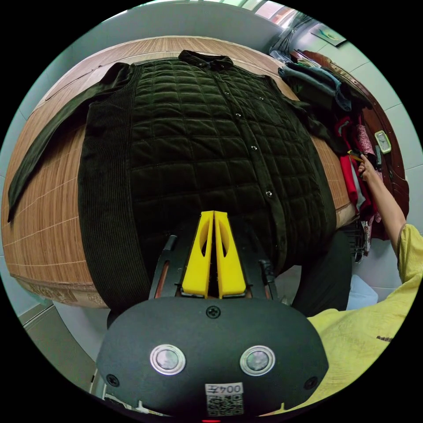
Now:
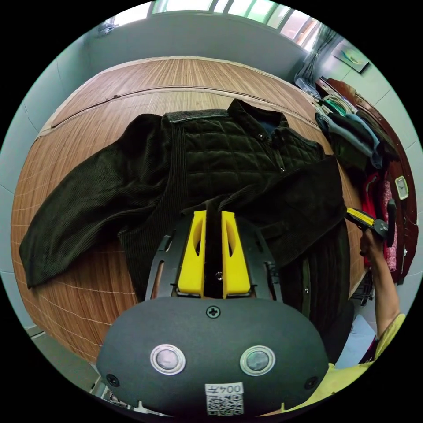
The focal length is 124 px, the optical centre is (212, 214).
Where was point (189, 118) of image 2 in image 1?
[148, 62]
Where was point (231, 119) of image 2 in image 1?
[180, 60]
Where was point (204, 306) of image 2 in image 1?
on the gripper
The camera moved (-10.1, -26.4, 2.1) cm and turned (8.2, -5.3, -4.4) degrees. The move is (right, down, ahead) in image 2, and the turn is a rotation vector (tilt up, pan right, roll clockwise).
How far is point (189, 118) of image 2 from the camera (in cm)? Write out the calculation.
Same point in image 1: (148, 62)
Lens distortion: too large to triangulate
Estimated depth: about 23.1 cm
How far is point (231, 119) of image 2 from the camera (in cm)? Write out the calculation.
Same point in image 1: (180, 60)
Lens distortion: too large to triangulate
Estimated depth: about 26.5 cm
